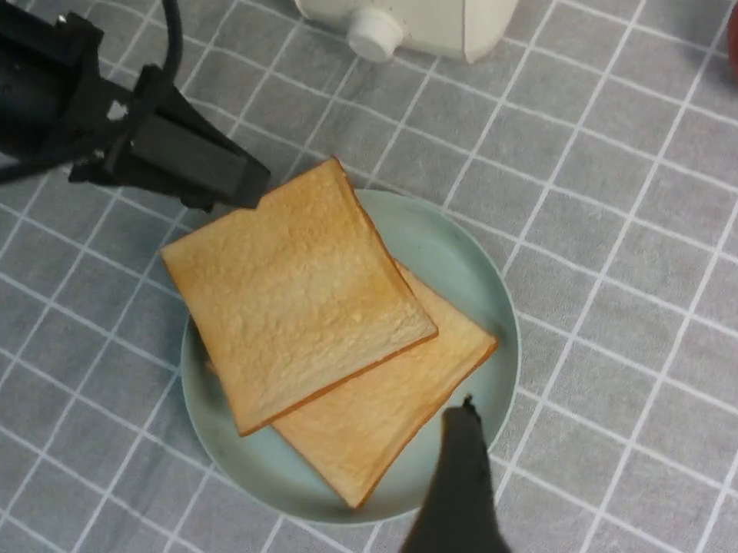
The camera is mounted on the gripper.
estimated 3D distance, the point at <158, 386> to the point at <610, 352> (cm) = 25.9
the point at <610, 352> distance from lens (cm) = 37.7
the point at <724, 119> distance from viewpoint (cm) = 40.8
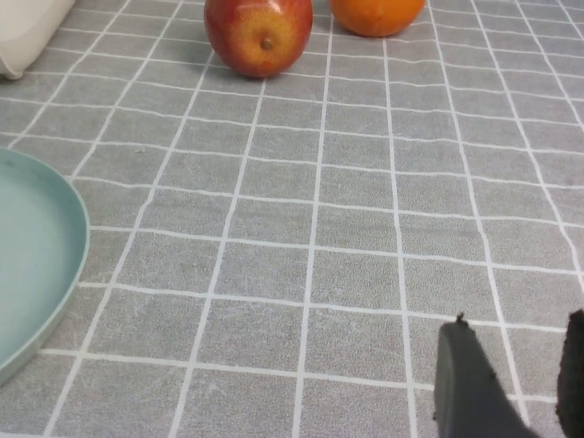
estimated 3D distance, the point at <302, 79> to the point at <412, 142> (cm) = 11.2
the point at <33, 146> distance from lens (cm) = 35.8
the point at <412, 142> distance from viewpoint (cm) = 38.3
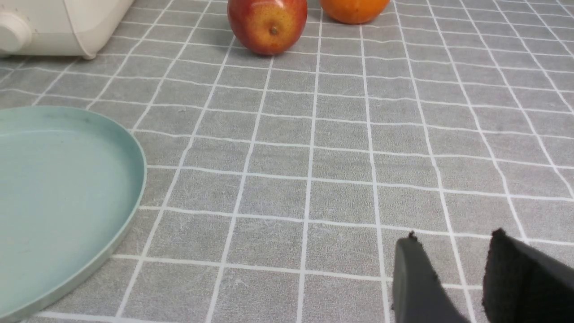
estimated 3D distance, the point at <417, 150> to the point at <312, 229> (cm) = 12.2
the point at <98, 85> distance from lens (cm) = 38.2
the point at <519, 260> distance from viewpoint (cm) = 9.4
